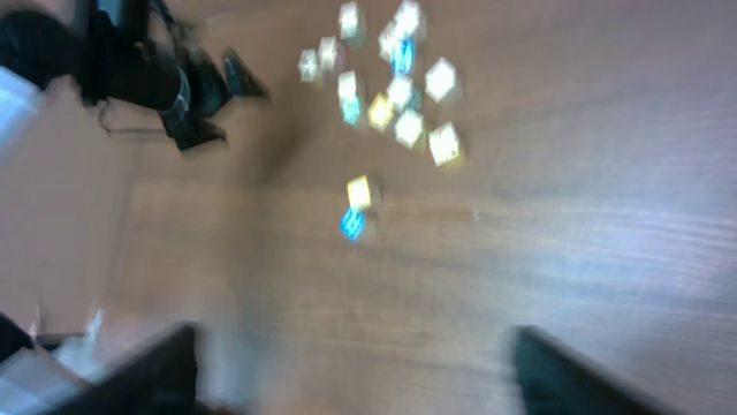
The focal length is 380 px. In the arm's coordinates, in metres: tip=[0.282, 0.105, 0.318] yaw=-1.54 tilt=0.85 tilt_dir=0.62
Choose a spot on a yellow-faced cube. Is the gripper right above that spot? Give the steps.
Yellow-faced cube: pixel (380, 110)
Going straight down, the gripper lands at: (545, 312)
Gap right in the image ≈ -0.170 m
Gap up in the image ≈ 0.253 m
Image right, in the arm's axes = (cos(yaw), sin(yaw)) = (cos(-1.54), sin(-1.54)) = (0.031, -1.000)
Image up, in the arm's axes = (-sin(yaw), cos(yaw)) = (1.000, 0.031)
Move = gap right × image right + gap up × image up = -0.170 × (0.031, -1.000) + 0.253 × (1.000, 0.031) = (0.248, 0.178) m
New position = tip + move = (0.282, 0.105) + (0.248, 0.178) = (0.530, 0.283) m
Length of the move = √(0.248² + 0.178²) = 0.305 m
Lined up (within 0.02 m)? 0.305 ≥ 0.02, so no
